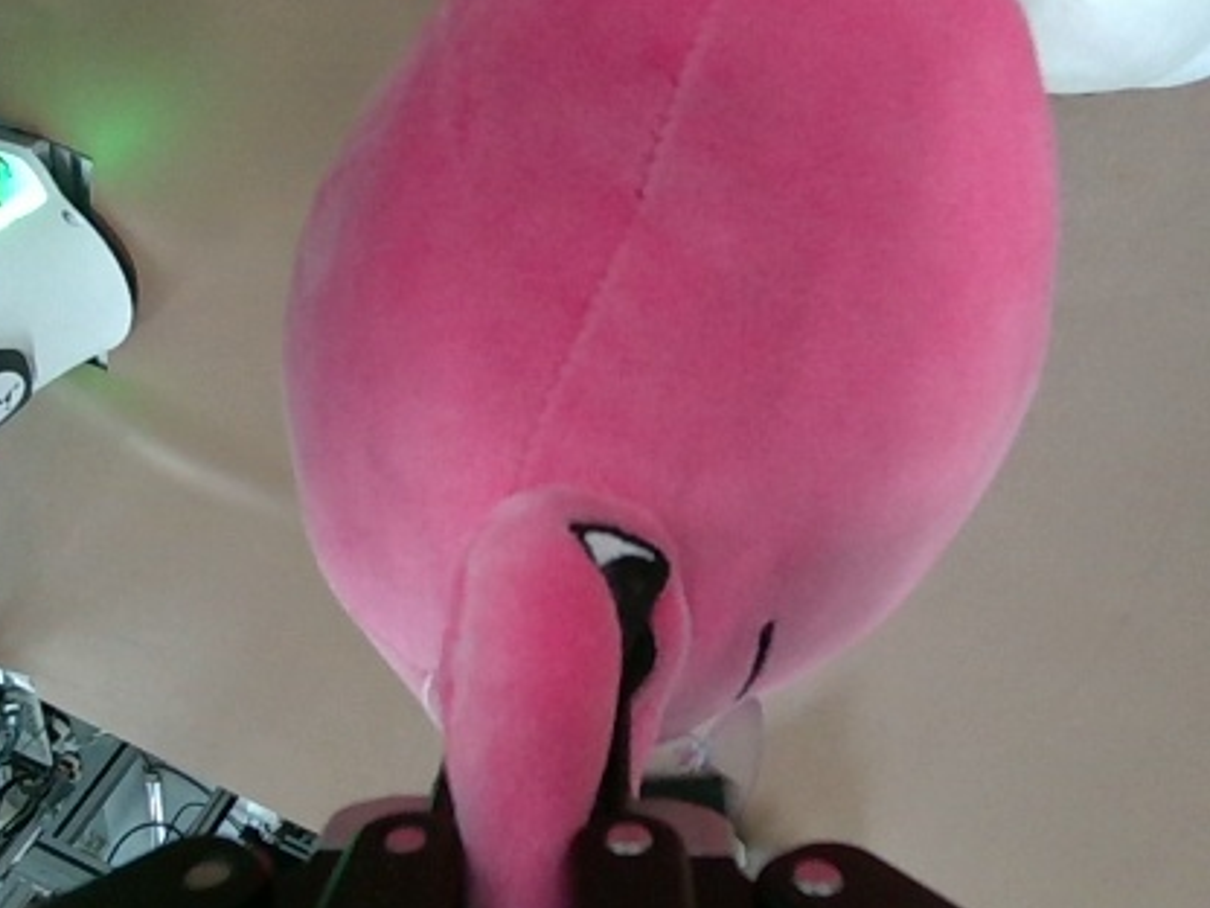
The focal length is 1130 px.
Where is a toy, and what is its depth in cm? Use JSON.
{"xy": [679, 251], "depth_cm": 15.5}
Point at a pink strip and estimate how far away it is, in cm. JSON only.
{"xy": [536, 775], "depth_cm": 12.0}
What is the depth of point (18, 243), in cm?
64.4
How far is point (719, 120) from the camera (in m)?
0.160
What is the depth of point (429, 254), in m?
0.159
